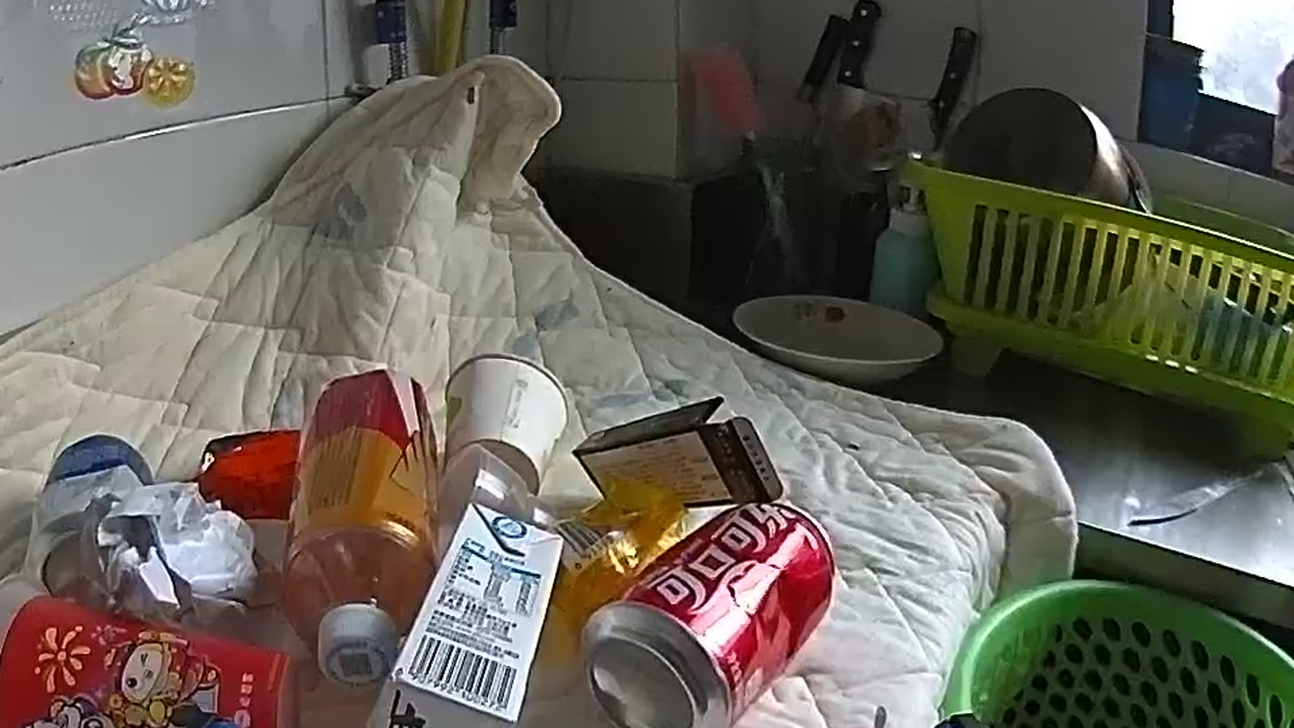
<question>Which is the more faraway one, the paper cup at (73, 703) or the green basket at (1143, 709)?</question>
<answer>green basket</answer>
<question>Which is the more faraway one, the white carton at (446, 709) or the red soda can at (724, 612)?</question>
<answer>red soda can</answer>
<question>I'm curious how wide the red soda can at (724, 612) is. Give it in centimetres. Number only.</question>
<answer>6.3</answer>
